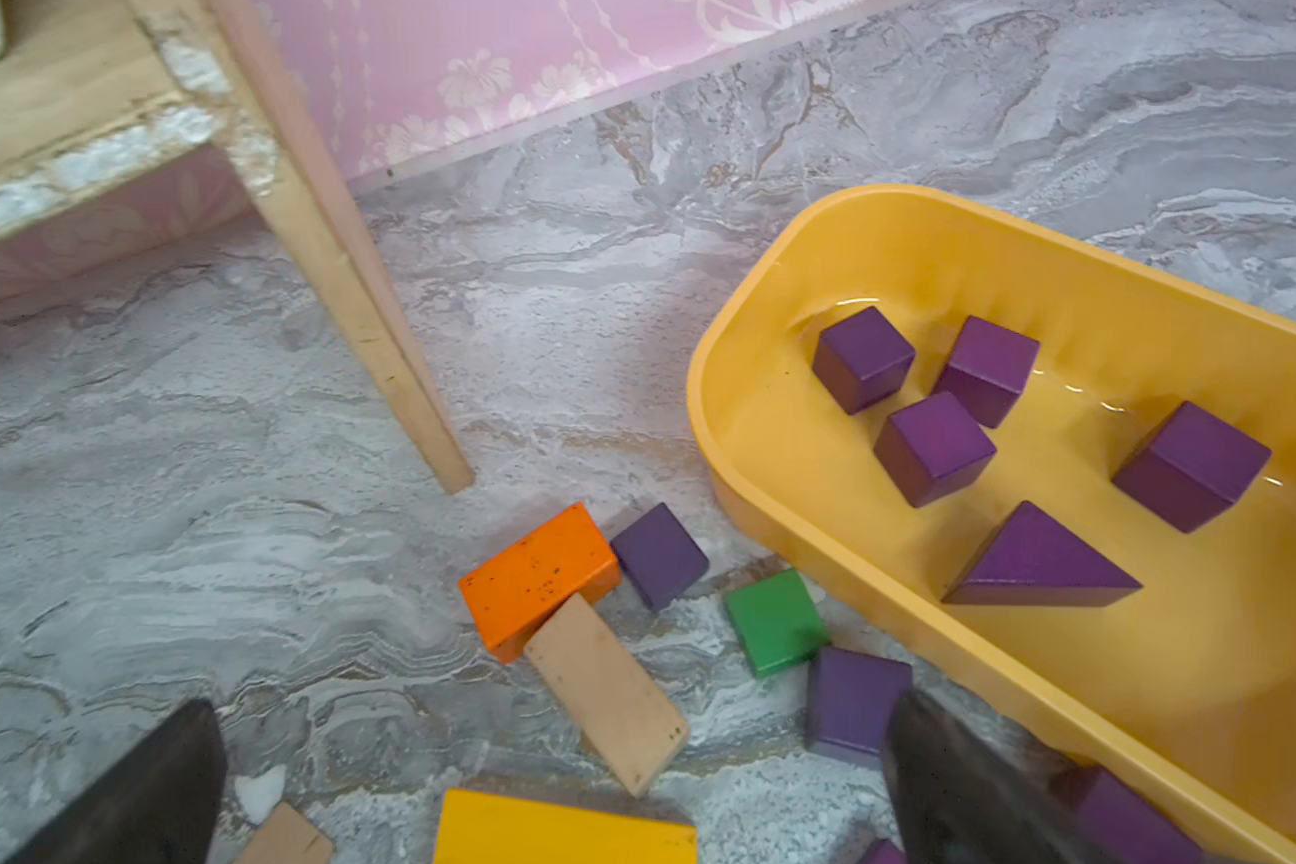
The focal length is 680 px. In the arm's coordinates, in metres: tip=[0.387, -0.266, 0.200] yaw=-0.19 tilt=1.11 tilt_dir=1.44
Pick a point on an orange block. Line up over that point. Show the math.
Orange block: at (540, 581)
Spot straight below the gripper: (618, 815)
Offset right in the picture ≈ -0.026 m
Offset up in the picture ≈ 0.071 m
Picture right, in the arm's axes = (cos(yaw), sin(yaw)) = (cos(-0.19), sin(-0.19)) = (0.982, -0.189)
Picture up, in the arm's axes = (-sin(yaw), cos(yaw)) = (0.189, 0.982)
Move = offset right * picture right + offset up * picture up = -0.026 * (0.982, -0.189) + 0.071 * (0.189, 0.982) = (-0.012, 0.075) m
Goal = tip + move = (0.387, -0.266) + (-0.012, 0.075) = (0.375, -0.191) m
Distance to move = sqrt((-0.012)^2 + 0.075^2) = 0.076 m
Lined up already (within 0.02 m)? 0.076 >= 0.02, so no
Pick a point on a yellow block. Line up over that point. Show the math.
Yellow block: at (565, 861)
Spot straight below the gripper: (618, 815)
Offset right in the picture ≈ -0.018 m
Offset up in the picture ≈ -0.012 m
Picture right, in the arm's axes = (cos(yaw), sin(yaw)) = (cos(-0.19), sin(-0.19)) = (0.982, -0.189)
Picture up, in the arm's axes = (-sin(yaw), cos(yaw)) = (0.189, 0.982)
Move = offset right * picture right + offset up * picture up = -0.018 * (0.982, -0.189) + (-0.012) * (0.189, 0.982) = (-0.020, -0.008) m
Goal = tip + move = (0.387, -0.266) + (-0.020, -0.008) = (0.367, -0.274) m
Distance to move = sqrt((-0.020)^2 + (-0.008)^2) = 0.022 m
Lined up already (within 0.02 m)? 0.022 >= 0.02, so no
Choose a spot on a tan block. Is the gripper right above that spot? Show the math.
Tan block: at (605, 696)
Spot straight below the gripper: (618, 815)
Offset right in the picture ≈ -0.002 m
Offset up in the picture ≈ 0.032 m
Picture right, in the arm's axes = (cos(yaw), sin(yaw)) = (cos(-0.19), sin(-0.19)) = (0.982, -0.189)
Picture up, in the arm's axes = (-sin(yaw), cos(yaw)) = (0.189, 0.982)
Move = offset right * picture right + offset up * picture up = -0.002 * (0.982, -0.189) + 0.032 * (0.189, 0.982) = (0.004, 0.032) m
Goal = tip + move = (0.387, -0.266) + (0.004, 0.032) = (0.391, -0.234) m
Distance to move = sqrt(0.004^2 + 0.032^2) = 0.032 m
Lined up (within 0.02 m)? 0.032 >= 0.02, so no
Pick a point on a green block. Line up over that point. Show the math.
Green block: at (775, 621)
Spot straight below the gripper: (618, 815)
Offset right in the picture ≈ 0.063 m
Offset up in the picture ≈ 0.058 m
Picture right, in the arm's axes = (cos(yaw), sin(yaw)) = (cos(-0.19), sin(-0.19)) = (0.982, -0.189)
Picture up, in the arm's axes = (-sin(yaw), cos(yaw)) = (0.189, 0.982)
Move = offset right * picture right + offset up * picture up = 0.063 * (0.982, -0.189) + 0.058 * (0.189, 0.982) = (0.073, 0.045) m
Goal = tip + move = (0.387, -0.266) + (0.073, 0.045) = (0.460, -0.221) m
Distance to move = sqrt(0.073^2 + 0.045^2) = 0.086 m
Lined up already (within 0.02 m)? 0.086 >= 0.02, so no
